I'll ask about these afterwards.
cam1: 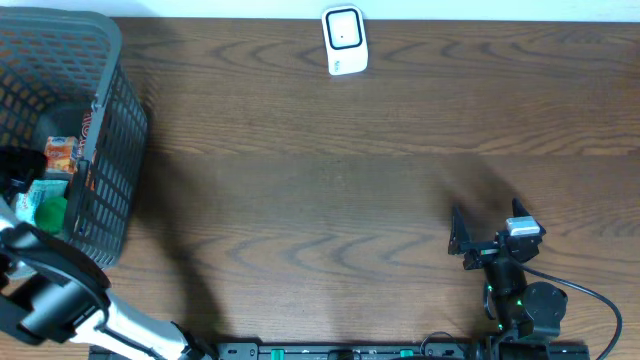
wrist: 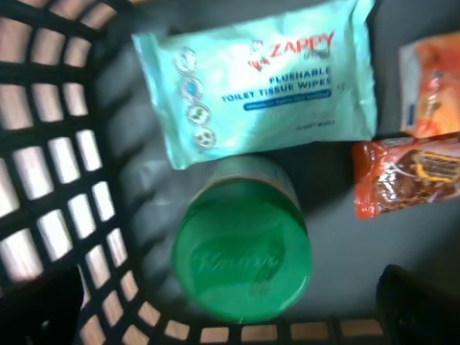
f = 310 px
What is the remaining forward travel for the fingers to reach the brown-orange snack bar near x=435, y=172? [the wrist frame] 0.099 m
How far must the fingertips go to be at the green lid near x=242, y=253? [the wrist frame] 0.048 m
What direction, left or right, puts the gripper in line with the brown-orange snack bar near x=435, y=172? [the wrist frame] Right
